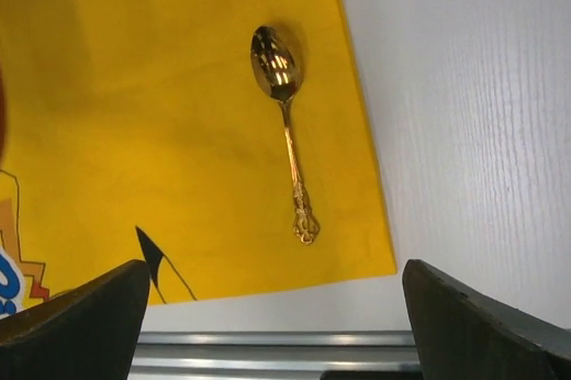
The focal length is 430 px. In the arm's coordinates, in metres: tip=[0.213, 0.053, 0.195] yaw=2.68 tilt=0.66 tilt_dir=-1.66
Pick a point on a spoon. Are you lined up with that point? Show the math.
Spoon: at (285, 127)
Where the gripper would land if it went straight down: (344, 171)
Gap right in the picture: about -0.045 m
Gap up in the picture: about 0.031 m
Picture right, in the arm's axes = (cos(yaw), sin(yaw)) = (cos(2.68), sin(2.68)) = (-0.895, 0.445)
Picture up, in the arm's axes = (-sin(yaw), cos(yaw)) = (-0.445, -0.895)
Move = gap right * picture right + gap up * picture up = -0.045 * (-0.895, 0.445) + 0.031 * (-0.445, -0.895) = (0.026, -0.048) m
New position = tip + move = (0.213, 0.053) + (0.026, -0.048) = (0.239, 0.005) m
Distance to move = sqrt(0.026^2 + (-0.048)^2) = 0.055 m
Lined up (within 0.02 m)? 0.055 >= 0.02, so no
